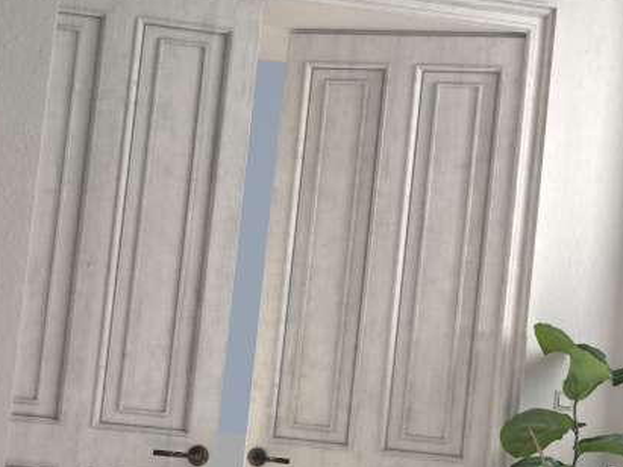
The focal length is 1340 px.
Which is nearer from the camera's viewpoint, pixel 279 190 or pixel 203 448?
pixel 203 448

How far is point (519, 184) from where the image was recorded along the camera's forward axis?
5.41 m

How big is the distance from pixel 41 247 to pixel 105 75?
0.72 m

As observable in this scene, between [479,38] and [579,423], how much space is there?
1.66m

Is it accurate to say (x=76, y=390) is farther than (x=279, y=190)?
No

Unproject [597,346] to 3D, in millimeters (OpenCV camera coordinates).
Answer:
(1159, 455, 5357)

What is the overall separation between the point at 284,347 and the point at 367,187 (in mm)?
761

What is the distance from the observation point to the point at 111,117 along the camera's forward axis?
5383 millimetres

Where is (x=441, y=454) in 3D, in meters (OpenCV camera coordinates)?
(0.53, 0.89, 5.37)

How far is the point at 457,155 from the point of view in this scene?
555 centimetres

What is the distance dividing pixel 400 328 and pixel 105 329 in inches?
46.8

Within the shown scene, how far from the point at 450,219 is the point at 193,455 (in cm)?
142

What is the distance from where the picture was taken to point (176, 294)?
533 cm

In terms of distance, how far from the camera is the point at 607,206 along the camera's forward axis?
17.8 feet

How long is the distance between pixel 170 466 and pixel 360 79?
180cm

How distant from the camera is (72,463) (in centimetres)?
521

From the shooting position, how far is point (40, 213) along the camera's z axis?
534cm

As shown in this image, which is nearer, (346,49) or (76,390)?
(76,390)

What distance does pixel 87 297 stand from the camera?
208 inches

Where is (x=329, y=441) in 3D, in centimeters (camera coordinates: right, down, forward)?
(7, 86, 554)

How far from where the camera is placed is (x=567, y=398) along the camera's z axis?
4987 mm
